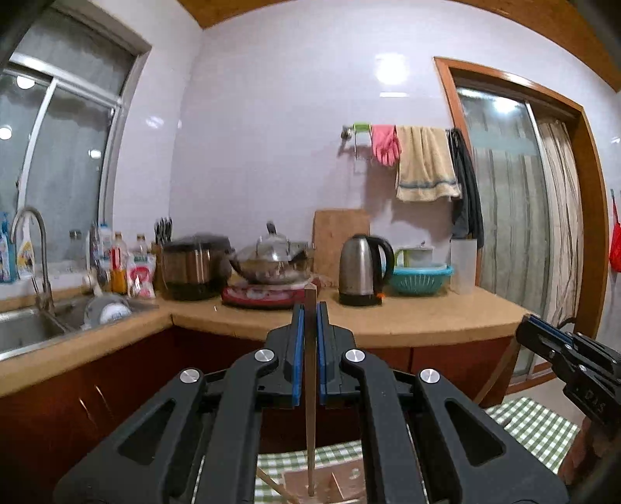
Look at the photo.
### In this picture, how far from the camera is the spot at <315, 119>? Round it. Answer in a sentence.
The depth of the spot at <315, 119> is 44 in.

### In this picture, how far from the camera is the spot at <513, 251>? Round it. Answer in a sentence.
The depth of the spot at <513, 251> is 45 in.

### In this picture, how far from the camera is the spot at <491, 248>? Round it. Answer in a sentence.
The depth of the spot at <491, 248> is 47 in.

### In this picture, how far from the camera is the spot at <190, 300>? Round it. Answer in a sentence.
The depth of the spot at <190, 300> is 32 in.

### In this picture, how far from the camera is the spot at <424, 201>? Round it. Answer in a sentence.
The depth of the spot at <424, 201> is 38 in.

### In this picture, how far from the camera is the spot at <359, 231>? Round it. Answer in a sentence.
The depth of the spot at <359, 231> is 42 in.

